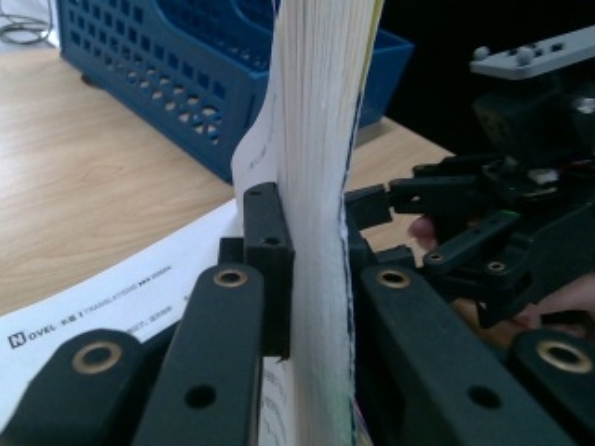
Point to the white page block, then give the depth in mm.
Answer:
[315, 186], 79 mm

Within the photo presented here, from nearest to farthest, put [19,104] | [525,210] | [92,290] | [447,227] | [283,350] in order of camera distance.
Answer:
[283,350] < [525,210] < [92,290] < [447,227] < [19,104]

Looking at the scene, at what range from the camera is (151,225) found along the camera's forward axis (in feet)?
0.834

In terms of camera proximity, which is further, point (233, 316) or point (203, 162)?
point (203, 162)

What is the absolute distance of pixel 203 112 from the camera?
299 millimetres

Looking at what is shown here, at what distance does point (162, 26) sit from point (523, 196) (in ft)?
0.856

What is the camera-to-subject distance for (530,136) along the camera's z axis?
17.7 centimetres

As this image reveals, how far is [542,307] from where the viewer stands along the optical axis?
7.56 inches

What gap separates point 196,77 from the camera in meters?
0.290

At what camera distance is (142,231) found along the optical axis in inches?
9.78

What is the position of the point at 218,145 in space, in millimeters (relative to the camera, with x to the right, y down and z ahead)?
(-60, -58, 299)

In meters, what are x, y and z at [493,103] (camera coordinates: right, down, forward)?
(0.085, -0.052, 0.183)

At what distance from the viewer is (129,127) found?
0.331 m

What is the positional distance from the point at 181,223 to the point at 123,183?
5.6cm

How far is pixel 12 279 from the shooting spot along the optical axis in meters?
0.197

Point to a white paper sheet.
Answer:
(99, 322)

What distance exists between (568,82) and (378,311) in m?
0.159

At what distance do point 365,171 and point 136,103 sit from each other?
215mm

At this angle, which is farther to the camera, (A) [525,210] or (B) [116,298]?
(B) [116,298]
